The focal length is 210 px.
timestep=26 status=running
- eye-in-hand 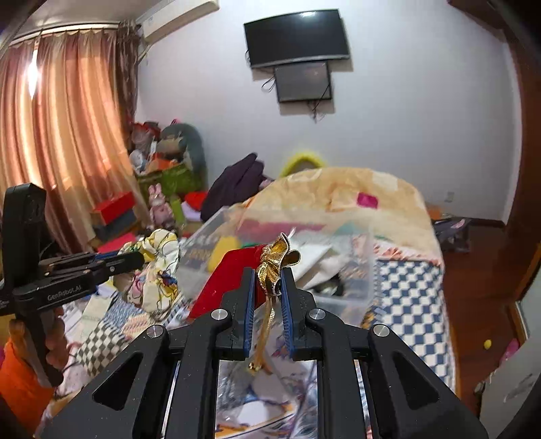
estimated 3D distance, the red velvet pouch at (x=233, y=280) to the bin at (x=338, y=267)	0.155 meters
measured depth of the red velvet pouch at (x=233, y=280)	0.133 meters
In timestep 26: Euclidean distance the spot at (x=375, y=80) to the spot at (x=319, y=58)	0.424 meters
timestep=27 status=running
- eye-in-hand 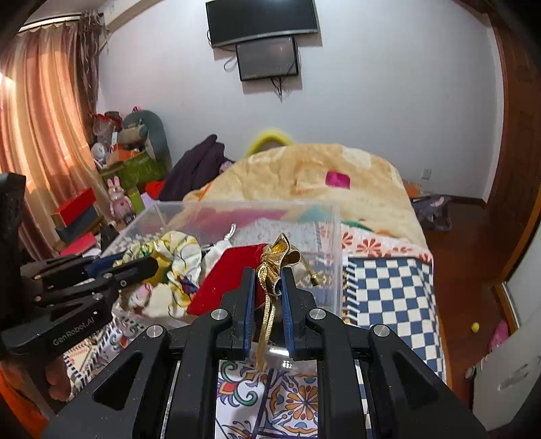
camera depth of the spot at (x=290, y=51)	0.986 meters
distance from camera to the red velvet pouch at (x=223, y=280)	0.137 meters
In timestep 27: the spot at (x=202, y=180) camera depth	0.818 meters
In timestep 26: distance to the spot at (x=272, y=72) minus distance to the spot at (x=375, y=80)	0.215 meters
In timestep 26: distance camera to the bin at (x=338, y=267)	0.241 meters
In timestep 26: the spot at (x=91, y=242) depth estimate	0.963 meters
